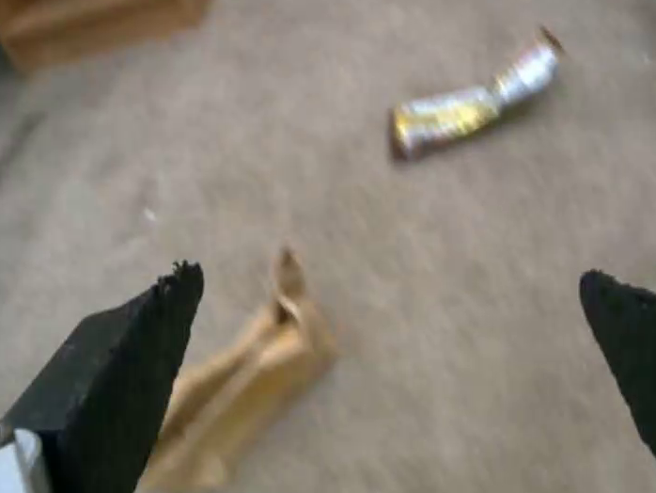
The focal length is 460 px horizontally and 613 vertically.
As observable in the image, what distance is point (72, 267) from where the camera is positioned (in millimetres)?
594

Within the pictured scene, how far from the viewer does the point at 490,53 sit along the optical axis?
59.8cm

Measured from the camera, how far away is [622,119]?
18.43 inches

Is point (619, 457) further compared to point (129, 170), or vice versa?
point (129, 170)

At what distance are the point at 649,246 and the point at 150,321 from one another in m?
0.424

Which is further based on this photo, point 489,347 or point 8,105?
point 8,105

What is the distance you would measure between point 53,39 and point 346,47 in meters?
0.619

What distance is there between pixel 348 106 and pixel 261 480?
1.266 ft

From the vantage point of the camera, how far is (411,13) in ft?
2.318

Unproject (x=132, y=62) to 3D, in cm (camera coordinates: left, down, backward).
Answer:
(35.9, -25.4, -88.2)

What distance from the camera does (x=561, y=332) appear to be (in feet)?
1.191

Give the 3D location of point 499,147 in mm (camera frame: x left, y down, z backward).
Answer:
(-189, -81, -498)

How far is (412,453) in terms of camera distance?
1.139 ft

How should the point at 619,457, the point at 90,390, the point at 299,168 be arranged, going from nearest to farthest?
the point at 90,390, the point at 619,457, the point at 299,168

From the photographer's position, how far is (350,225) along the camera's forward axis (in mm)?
500

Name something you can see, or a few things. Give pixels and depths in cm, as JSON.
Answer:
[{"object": "yellow-green foil wrapper", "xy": [470, 103], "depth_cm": 53.6}, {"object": "brown paper scrap", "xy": [238, 384], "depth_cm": 35.5}]

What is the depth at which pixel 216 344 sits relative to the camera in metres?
0.461

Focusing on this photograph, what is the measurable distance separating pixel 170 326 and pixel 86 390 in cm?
2.9
